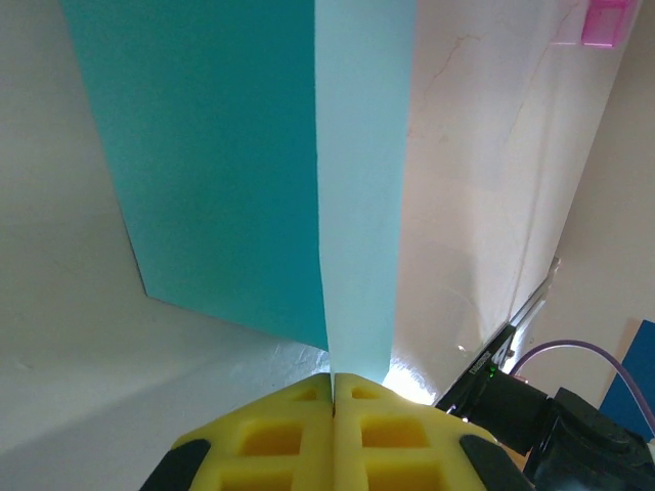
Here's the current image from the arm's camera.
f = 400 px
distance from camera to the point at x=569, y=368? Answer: 654 mm
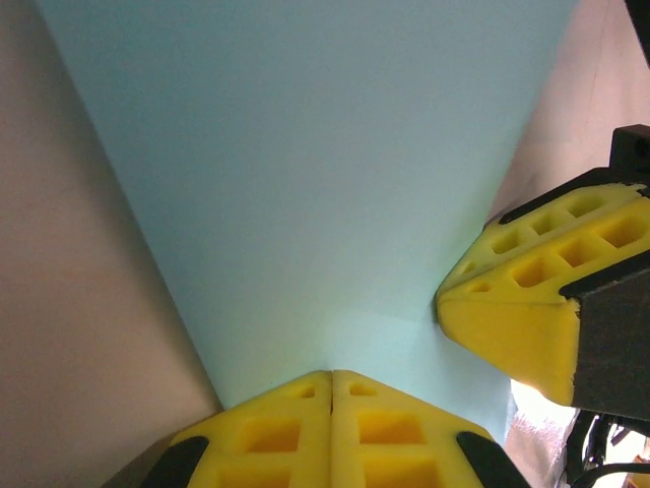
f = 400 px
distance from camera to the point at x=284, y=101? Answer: 75 mm
